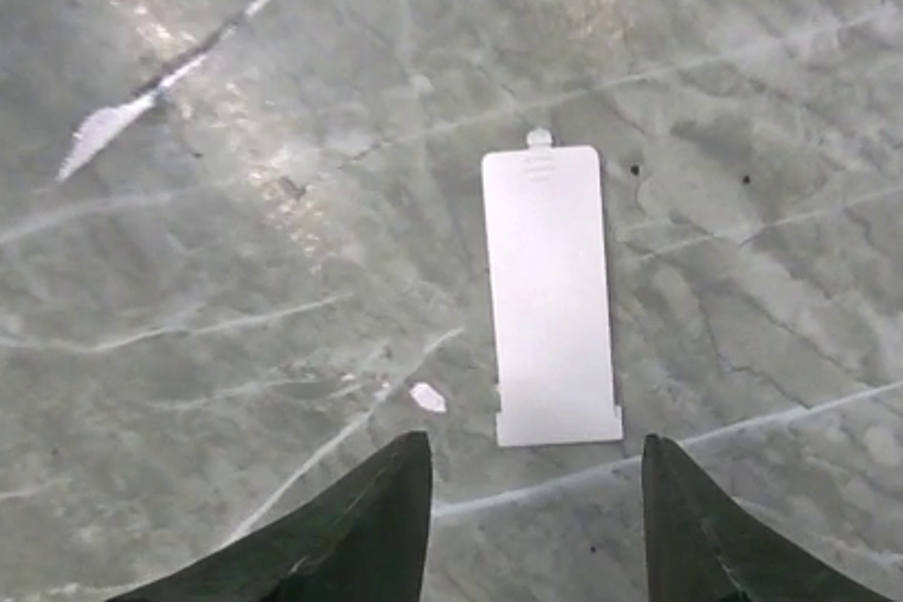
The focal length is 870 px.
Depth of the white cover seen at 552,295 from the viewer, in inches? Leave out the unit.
7.1
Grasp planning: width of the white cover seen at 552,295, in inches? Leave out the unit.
1.0
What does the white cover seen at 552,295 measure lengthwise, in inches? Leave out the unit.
2.6
